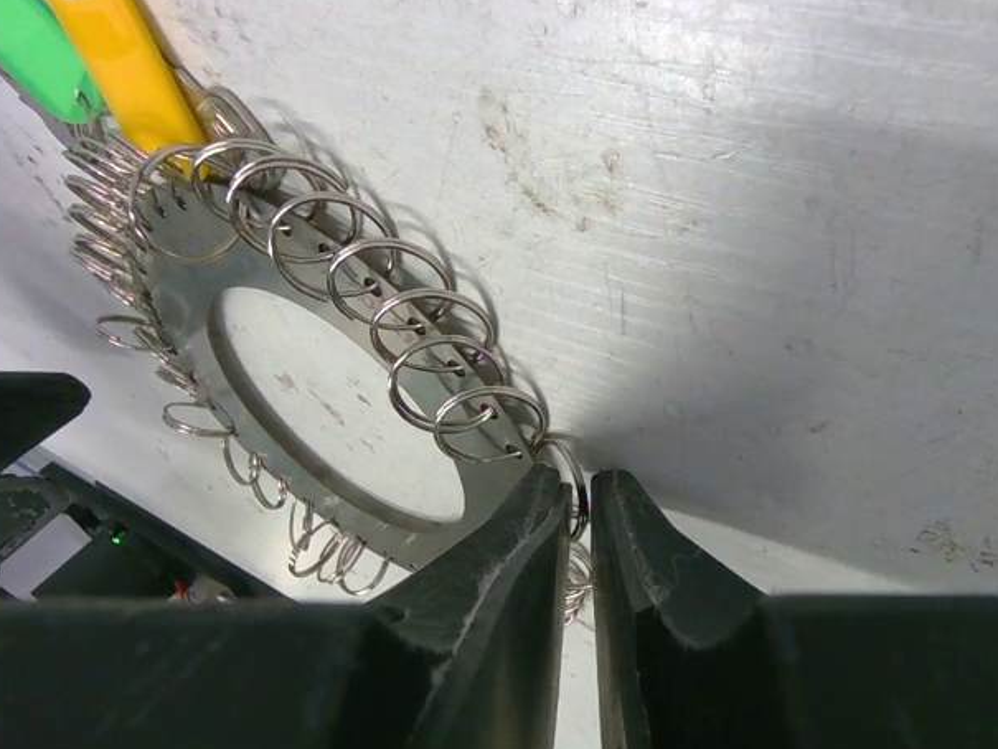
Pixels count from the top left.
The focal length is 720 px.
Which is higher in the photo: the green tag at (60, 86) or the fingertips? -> The green tag at (60, 86).
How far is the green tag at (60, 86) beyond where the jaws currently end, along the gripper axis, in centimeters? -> 6.4 cm.
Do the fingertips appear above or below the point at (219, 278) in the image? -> Below.
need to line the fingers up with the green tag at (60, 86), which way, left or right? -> Left.
